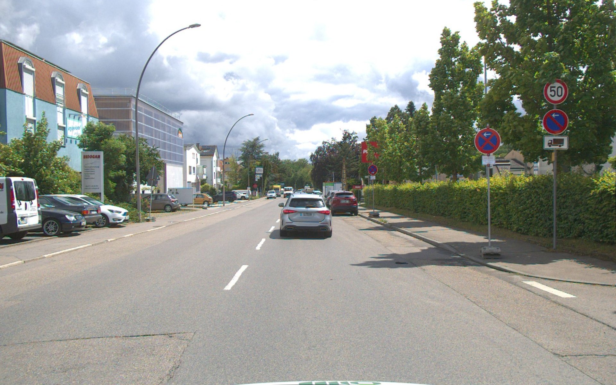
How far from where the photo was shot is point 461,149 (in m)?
24.4

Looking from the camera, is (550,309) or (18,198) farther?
(18,198)

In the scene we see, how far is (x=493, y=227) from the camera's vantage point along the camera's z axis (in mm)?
18029

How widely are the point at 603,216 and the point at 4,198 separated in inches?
646

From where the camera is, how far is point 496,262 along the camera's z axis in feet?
36.7

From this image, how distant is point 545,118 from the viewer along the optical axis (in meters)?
12.8

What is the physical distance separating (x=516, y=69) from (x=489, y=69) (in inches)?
79.0

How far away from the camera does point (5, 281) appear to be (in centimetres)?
985

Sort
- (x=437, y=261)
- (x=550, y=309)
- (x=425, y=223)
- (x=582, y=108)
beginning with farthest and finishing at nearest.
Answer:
(x=425, y=223), (x=582, y=108), (x=437, y=261), (x=550, y=309)

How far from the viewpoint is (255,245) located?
14710 mm

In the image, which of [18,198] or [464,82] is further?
[464,82]

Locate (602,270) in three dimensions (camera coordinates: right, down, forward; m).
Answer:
(5.45, 1.46, 9.74)

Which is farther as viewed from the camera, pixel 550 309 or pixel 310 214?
pixel 310 214

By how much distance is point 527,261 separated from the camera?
1119cm

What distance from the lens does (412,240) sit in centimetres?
1679

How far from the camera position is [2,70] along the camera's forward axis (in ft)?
108

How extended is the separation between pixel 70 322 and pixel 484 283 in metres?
6.49

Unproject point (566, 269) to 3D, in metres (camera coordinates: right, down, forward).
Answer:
(4.97, 1.49, 10.17)

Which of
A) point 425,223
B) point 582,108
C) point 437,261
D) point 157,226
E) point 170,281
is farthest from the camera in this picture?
point 157,226

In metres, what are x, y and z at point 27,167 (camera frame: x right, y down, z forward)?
(-14.65, -1.07, 26.58)

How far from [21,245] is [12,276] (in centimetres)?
613

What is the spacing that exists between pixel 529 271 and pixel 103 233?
16999 mm

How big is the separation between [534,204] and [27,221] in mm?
15573
